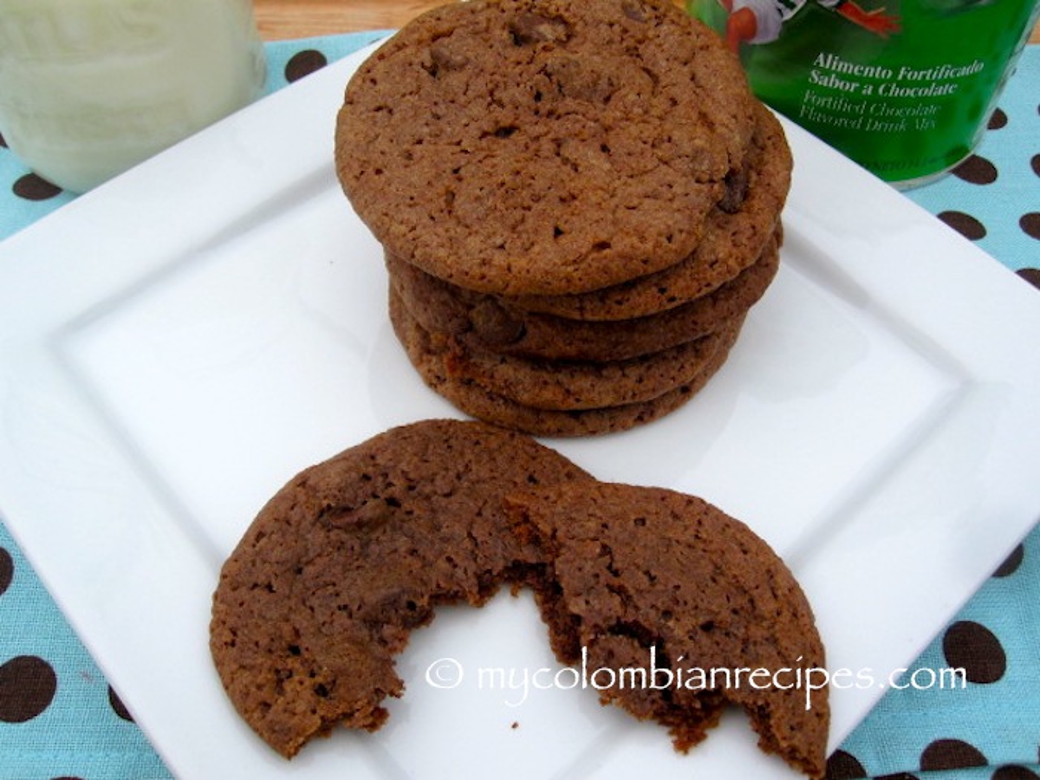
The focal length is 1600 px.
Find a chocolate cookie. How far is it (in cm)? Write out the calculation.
Location: (571, 335)
Endpoints: (416, 320), (758, 299)
Size in the image = sqrt((758 - 416)^2 + (320 - 299)^2) = 343 px
Physical size ≈ 7.2 cm
Depth = focal length * physical size / size in the image = 1600 * 7.2 / 343 = 33.6 cm
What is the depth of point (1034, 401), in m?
0.36
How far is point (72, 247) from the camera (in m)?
0.38
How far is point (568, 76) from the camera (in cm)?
34.4
